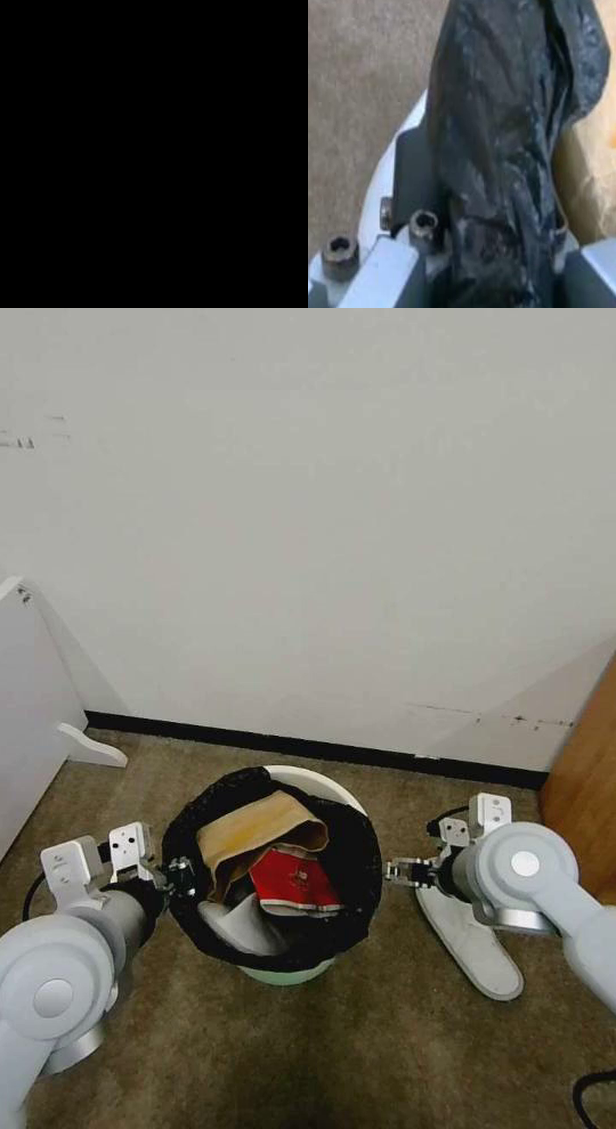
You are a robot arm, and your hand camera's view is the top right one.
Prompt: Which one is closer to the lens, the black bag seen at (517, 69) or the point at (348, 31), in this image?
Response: The black bag seen at (517, 69)

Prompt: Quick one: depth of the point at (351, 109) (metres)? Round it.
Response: Approximately 0.43 m

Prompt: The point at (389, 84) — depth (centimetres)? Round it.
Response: Approximately 46 cm

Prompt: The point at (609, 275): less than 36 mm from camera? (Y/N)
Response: N

